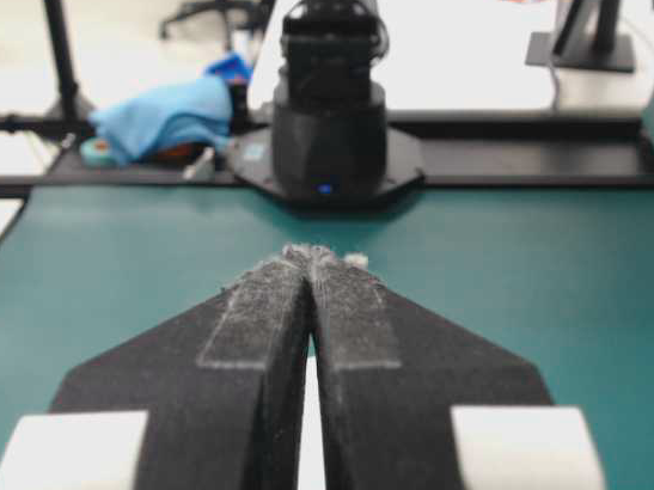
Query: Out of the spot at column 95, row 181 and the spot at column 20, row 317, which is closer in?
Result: spot at column 20, row 317
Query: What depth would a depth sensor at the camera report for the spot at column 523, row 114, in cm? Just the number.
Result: 97.4
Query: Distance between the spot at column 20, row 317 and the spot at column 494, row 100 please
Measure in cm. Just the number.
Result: 67.0
